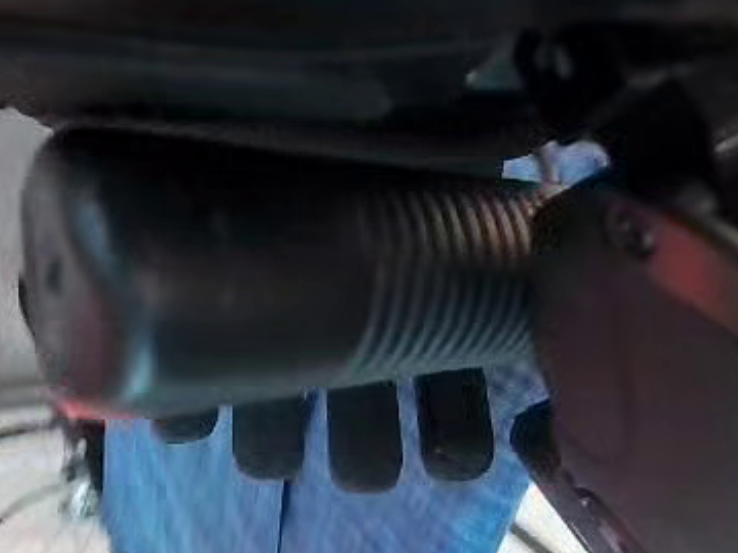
How far does the point at (x=35, y=237) lie from the point of view of this shot?

I'd say 6.8 cm.

Estimate depth: the point at (x=584, y=194).

Roughly 6.8 cm from the viewpoint.

If I drew a straight line from the point at (x=506, y=249) to the point at (x=50, y=194), how long would it be?

About 5.7 cm.

What is the direct line distance between the point at (x=584, y=194) and the point at (x=625, y=379)?

Just about 2.1 cm.

In this image, which is closer: the point at (x=506, y=249) or the point at (x=50, y=194)?

Should be the point at (x=50, y=194).

